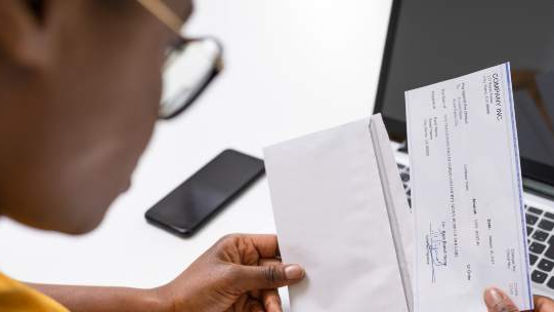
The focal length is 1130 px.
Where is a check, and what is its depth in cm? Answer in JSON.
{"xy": [467, 195], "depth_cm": 102.1}
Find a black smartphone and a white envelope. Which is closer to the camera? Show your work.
Black smartphone: pixel (205, 193), depth: about 130.8 cm
White envelope: pixel (346, 245), depth: about 110.1 cm
Comparison: 110.1 < 130.8
Closer: white envelope
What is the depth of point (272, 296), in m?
1.125
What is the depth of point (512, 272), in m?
1.012
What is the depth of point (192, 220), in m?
1.262
